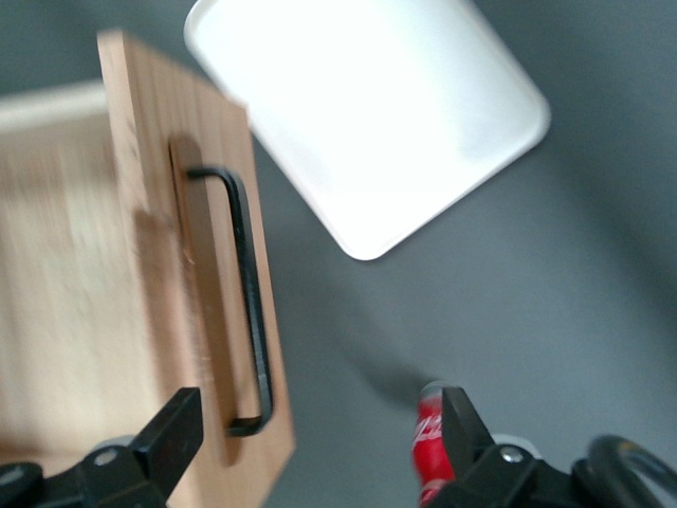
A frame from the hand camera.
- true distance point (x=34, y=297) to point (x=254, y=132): 301 mm
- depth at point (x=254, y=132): 516 mm
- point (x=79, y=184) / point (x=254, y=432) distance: 225 mm
